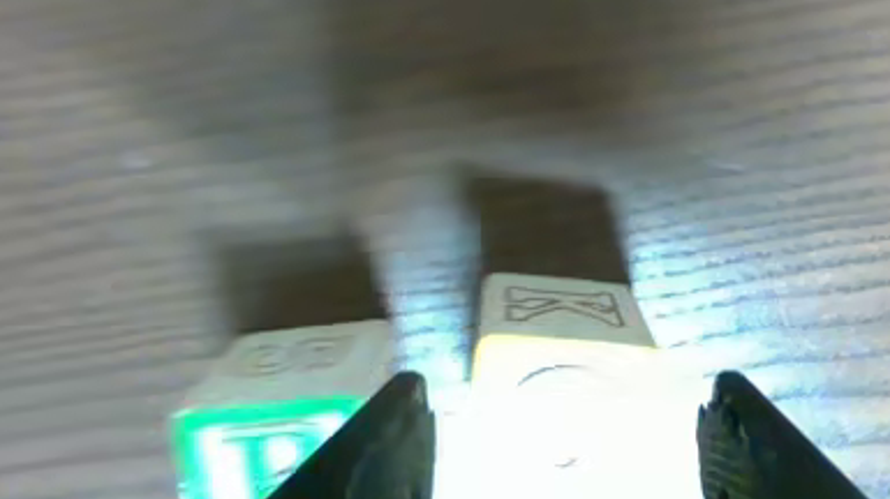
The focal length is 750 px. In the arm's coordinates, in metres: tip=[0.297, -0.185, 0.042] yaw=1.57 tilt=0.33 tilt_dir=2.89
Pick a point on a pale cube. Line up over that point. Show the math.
Pale cube: pixel (555, 329)
Going straight down, the gripper lands at: (542, 351)
Offset right in the picture ≈ 0.003 m
Offset up in the picture ≈ 0.002 m
Picture right, in the arm's axes = (cos(yaw), sin(yaw)) = (cos(1.57), sin(1.57)) = (0.001, 1.000)
Picture up, in the arm's axes = (-sin(yaw), cos(yaw)) = (-1.000, 0.001)
Move = offset right · picture right + offset up · picture up = 0.003 · (0.001, 1.000) + 0.002 · (-1.000, 0.001) = (-0.002, 0.003) m
New position = tip + move = (0.297, -0.185) + (-0.002, 0.003) = (0.295, -0.182) m
Length of the move = √((-0.002)² + 0.003²) = 0.004 m
Lined up to begin with (within 0.02 m)? 0.004 < 0.02, so yes
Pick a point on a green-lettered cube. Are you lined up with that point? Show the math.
Green-lettered cube: pixel (267, 442)
Going straight down, the gripper lands at: (542, 351)
Offset right in the picture ≈ -0.043 m
Offset up in the picture ≈ -0.015 m
Picture right, in the arm's axes = (cos(yaw), sin(yaw)) = (cos(1.57), sin(1.57)) = (0.001, 1.000)
Picture up, in the arm's axes = (-sin(yaw), cos(yaw)) = (-1.000, 0.001)
Move = offset right · picture right + offset up · picture up = -0.043 · (0.001, 1.000) + (-0.015) · (-1.000, 0.001) = (0.015, -0.043) m
New position = tip + move = (0.297, -0.185) + (0.015, -0.043) = (0.312, -0.228) m
Length of the move = √(0.015² + (-0.043)²) = 0.046 m
Lined up (within 0.02 m)? 0.046 ≥ 0.02, so no
